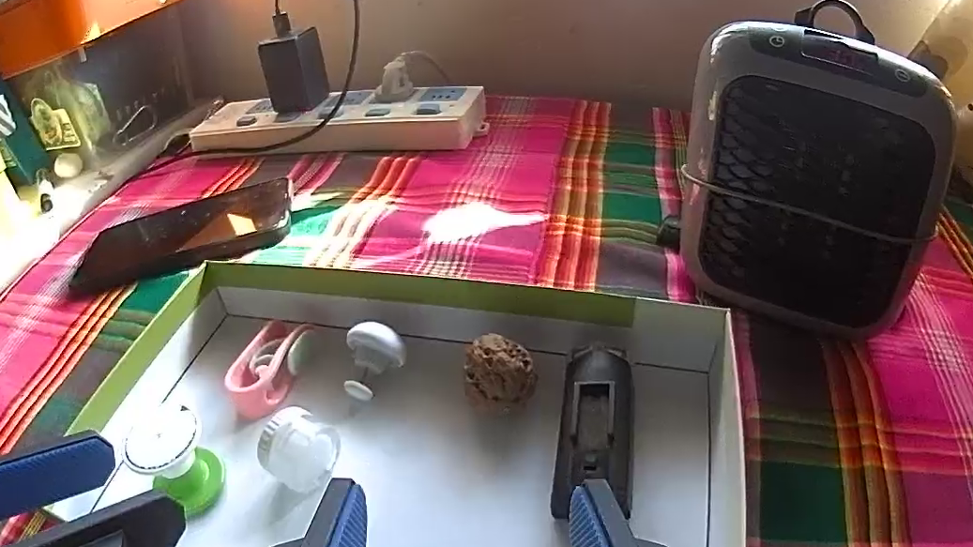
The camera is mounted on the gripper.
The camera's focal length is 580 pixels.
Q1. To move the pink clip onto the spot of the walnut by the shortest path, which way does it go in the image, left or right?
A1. right

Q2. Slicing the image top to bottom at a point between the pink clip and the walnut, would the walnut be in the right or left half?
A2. right

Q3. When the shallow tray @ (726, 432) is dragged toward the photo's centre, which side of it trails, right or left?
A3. right

